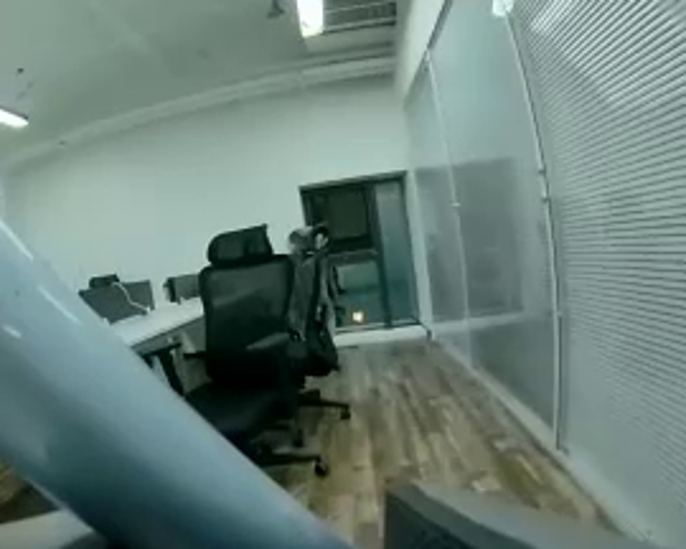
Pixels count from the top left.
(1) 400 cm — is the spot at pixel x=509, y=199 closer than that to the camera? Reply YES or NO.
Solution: YES
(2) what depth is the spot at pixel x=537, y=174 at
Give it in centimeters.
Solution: Approximately 155.6 cm
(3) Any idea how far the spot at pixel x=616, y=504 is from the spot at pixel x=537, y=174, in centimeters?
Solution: Approximately 130.1 cm
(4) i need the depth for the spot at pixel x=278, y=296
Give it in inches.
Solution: Approximately 66.1 in
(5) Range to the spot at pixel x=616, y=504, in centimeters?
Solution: Approximately 109.0 cm
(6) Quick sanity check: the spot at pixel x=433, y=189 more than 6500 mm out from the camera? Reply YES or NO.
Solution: NO
